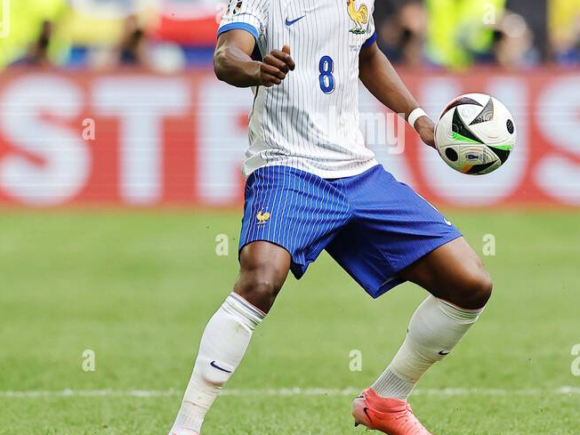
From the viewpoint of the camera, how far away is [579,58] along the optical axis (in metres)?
16.9

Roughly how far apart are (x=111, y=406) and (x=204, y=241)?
6149 millimetres

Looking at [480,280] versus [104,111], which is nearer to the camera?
[480,280]

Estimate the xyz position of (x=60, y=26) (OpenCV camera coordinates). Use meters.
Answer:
(-2.16, -1.80, 17.35)

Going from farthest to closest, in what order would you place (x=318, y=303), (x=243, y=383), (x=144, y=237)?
1. (x=144, y=237)
2. (x=318, y=303)
3. (x=243, y=383)

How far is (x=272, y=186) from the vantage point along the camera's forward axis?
703 centimetres

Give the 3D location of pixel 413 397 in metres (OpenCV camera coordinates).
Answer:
(0.60, 0.87, 8.88)

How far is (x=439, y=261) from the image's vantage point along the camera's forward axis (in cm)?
712

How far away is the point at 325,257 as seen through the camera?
14879 millimetres

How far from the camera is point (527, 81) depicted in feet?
53.4

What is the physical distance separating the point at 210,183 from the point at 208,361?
9416 mm

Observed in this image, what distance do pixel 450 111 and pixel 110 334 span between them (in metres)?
4.08

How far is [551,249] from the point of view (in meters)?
14.1

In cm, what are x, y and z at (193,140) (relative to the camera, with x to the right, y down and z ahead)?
(-86, -69, 1634)

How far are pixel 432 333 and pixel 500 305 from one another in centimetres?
467

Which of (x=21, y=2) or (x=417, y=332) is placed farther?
(x=21, y=2)

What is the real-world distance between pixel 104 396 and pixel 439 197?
7.66 m

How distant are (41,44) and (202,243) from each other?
10.7 feet

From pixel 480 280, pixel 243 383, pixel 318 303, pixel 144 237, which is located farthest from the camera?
pixel 144 237

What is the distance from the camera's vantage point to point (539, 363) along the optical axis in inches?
387

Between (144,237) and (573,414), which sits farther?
(144,237)

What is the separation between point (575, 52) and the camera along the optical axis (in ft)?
55.7

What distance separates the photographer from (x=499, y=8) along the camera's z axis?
56.8 ft
